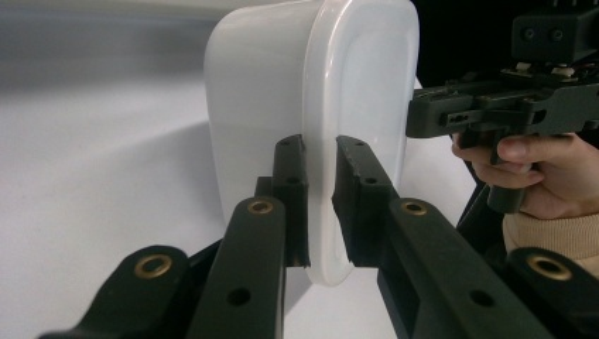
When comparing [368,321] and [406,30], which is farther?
[368,321]

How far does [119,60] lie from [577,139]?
0.290 metres

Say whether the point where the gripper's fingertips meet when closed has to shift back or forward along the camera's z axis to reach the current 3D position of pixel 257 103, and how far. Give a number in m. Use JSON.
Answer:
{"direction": "forward", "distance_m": 0.030}

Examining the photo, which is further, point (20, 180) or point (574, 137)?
point (574, 137)

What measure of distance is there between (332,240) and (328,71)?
7.3 centimetres

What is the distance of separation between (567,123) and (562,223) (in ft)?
0.356

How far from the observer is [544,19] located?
205mm

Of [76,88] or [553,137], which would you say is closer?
[76,88]

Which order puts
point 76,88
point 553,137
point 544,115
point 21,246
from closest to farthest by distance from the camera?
point 21,246 → point 76,88 → point 544,115 → point 553,137

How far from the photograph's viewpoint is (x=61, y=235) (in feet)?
0.422

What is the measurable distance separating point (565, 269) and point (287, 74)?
0.102m

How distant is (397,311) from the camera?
74 millimetres

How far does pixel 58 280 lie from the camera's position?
0.123 metres

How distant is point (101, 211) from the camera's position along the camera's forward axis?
5.57 inches

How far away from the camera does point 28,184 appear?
127mm

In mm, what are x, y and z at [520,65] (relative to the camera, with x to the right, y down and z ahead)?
(167, -79, 229)

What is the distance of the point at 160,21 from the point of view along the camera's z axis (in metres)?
0.202

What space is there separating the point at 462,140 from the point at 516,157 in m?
0.042

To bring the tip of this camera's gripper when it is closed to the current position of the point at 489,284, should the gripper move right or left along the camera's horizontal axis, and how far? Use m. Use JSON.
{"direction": "right", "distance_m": 0.028}

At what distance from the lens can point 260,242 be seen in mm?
64

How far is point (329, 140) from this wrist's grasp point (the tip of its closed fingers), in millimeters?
14

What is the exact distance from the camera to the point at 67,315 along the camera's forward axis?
0.121 metres

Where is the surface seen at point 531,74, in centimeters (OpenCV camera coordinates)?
(16.1, -6.6, 21.1)

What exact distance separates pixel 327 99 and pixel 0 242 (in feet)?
0.440

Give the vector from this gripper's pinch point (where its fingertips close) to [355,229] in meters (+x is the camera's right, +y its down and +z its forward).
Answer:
(0.011, 0.021, -0.022)

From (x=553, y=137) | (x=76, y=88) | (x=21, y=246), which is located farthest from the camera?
(x=553, y=137)

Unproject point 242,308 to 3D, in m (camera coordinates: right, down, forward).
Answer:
(-0.009, 0.022, 0.049)
